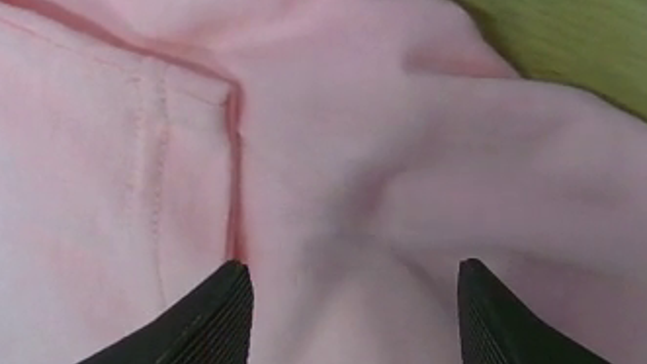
Prompt: how far do I still have to push forward to be even with the pink t-shirt seen at (73, 63)
Response: 2.2 in

Prompt: which way to nudge the arm for the pink t-shirt seen at (73, 63), left or right
Response: Left

